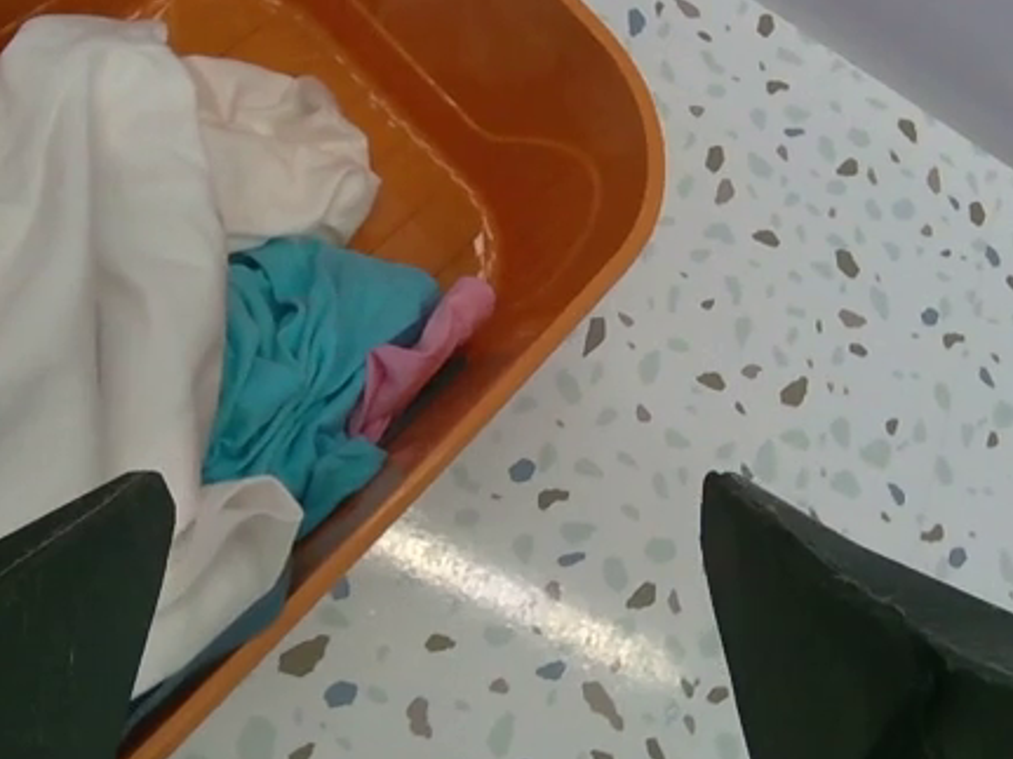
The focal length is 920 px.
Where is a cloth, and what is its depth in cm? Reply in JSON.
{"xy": [398, 370], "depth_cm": 37.4}
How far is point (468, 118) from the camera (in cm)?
46.1
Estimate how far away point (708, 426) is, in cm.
53.6
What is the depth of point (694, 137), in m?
0.586
